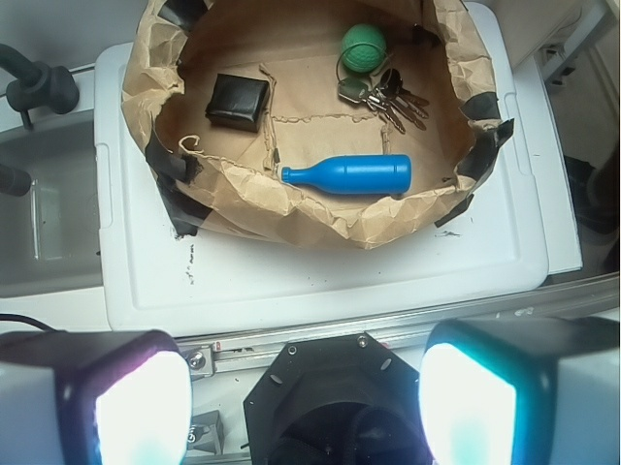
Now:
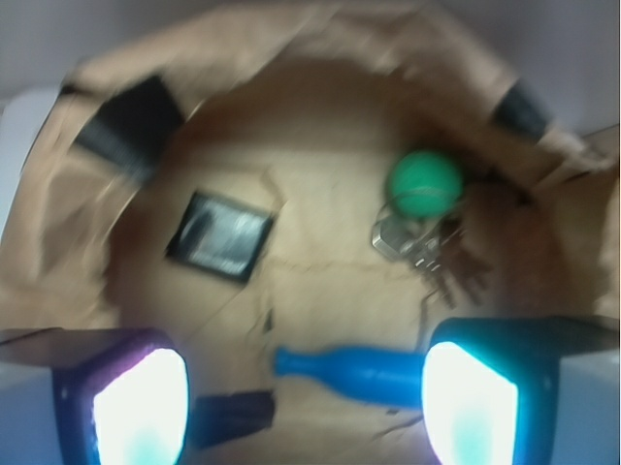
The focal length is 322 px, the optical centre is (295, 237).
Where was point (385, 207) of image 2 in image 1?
[343, 72]
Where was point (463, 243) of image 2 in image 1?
[403, 87]
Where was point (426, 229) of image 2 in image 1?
[374, 82]
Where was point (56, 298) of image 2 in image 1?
[157, 77]
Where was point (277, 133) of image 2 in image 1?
[264, 39]
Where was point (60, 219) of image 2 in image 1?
[156, 44]
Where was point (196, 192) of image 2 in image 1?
[218, 75]
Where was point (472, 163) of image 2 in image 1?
[397, 33]
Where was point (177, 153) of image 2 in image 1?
[204, 64]
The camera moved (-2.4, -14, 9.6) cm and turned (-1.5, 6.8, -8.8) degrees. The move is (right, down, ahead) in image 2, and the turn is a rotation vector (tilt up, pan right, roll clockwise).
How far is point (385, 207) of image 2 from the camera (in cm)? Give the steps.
Same point in image 1: (343, 72)
Lens distortion: small
Without the rotation = (343, 72) rotated by (1.5, -6.8, 8.8) degrees = (330, 70)
Disparity in y = 70 - 207 = -137 px
Pixels from centre = 70 - 237 = -167 px
Depth = (focal length × move down - pixels from centre × move ahead) / disparity = (322 × (-14) - (-167) × 9.6) / (-137) = (-4508 - (-1603.2)) / (-137) = -2904.8 / (-137) = 21.2 cm
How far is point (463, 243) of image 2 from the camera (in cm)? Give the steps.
Same point in image 1: (403, 87)
Lens distortion: small
Without the rotation = (403, 87) rotated by (1.5, -6.8, 8.8) degrees = (385, 97)
Disparity in y = 97 - 243 = -146 px
Pixels from centre = 97 - 237 = -140 px
Depth = (focal length × move down - pixels from centre × move ahead) / disparity = (322 × (-14) - (-140) × 9.6) / (-146) = (-4508 - (-1344)) / (-146) = -3164 / (-146) = 21.7 cm
